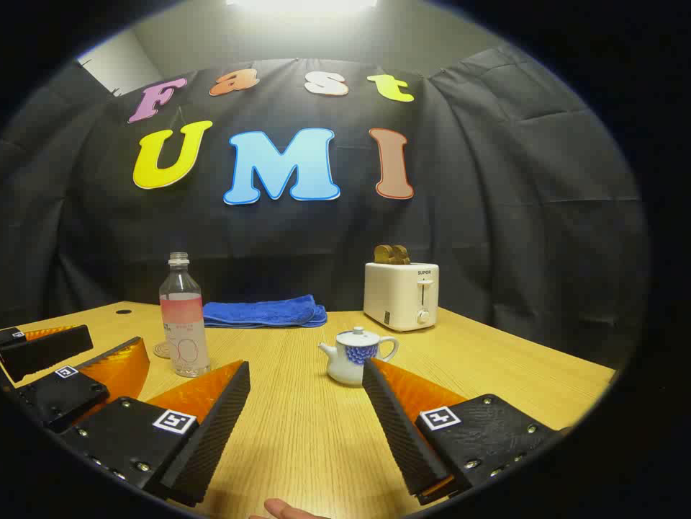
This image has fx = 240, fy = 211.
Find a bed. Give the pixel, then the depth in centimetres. I'd need a view that shows the bed, and this one doesn't.
depth from camera for the bottle
Report lengths in centimetres. 22.4 cm
Work out whether the white toaster or the surface at (355, 412) is the more distant one. the white toaster
Give me the depth of the teapot. Report lengths in centimetres. 26.5 cm
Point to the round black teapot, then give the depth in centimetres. I can't spot any round black teapot.
